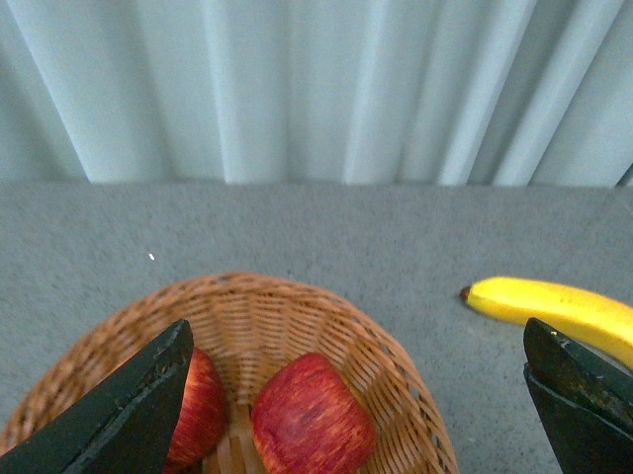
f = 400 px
Question: During a left-to-right gripper sweep in the camera's view, is the banana at (591, 318) reached after or before the gripper's present spot?
Answer: After.

Question: After spinning the image a full circle, would the banana at (591, 318) lie left or right of centre?
Answer: Right.

